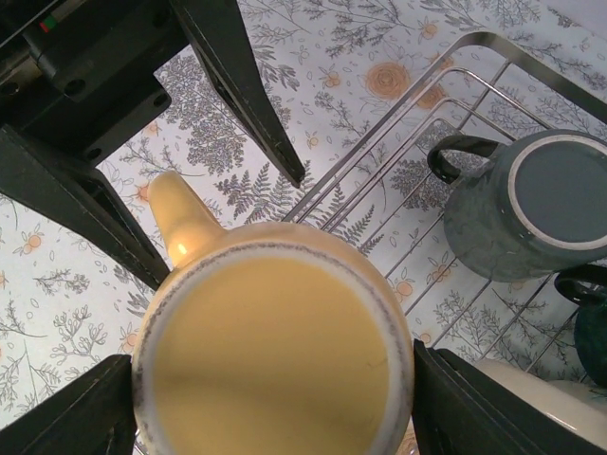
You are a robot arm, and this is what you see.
Which one's nearer, the inverted grey mug at (546, 204) or the spot at (114, 300)? Answer: inverted grey mug at (546, 204)
the depth at the spot at (268, 46), in cm? Just the number. Answer: 41.0
Where along the depth axis is the spot at (396, 311), counting from the camera, in cm? Just the number. Answer: 8.5
